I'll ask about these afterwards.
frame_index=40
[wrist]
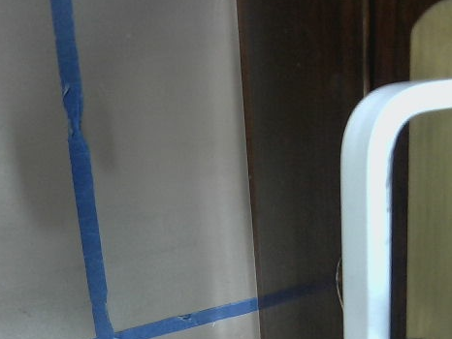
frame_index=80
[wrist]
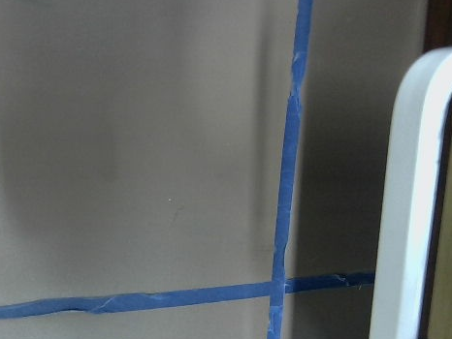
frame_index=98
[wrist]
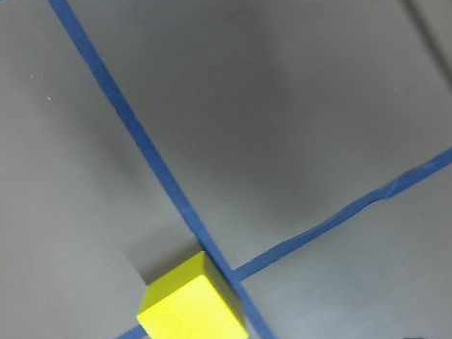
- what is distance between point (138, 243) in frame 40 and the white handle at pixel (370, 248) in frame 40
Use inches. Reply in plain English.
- Measured in 3D, the distance from point (138, 243) in frame 40 to the white handle at pixel (370, 248) in frame 40 is 6.6 in.
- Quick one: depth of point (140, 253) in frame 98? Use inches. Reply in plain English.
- The estimated depth of point (140, 253) in frame 98 from the camera is 12.2 in.
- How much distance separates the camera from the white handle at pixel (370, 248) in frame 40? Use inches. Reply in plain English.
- The white handle at pixel (370, 248) in frame 40 has a depth from the camera of 4.8 in.
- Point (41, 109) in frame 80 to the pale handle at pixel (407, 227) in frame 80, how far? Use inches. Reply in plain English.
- The vector from point (41, 109) in frame 80 to the pale handle at pixel (407, 227) in frame 80 has a length of 7.1 in.
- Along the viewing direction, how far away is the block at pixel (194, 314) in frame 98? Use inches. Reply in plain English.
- The distance from the camera to the block at pixel (194, 314) in frame 98 is 11.0 in.
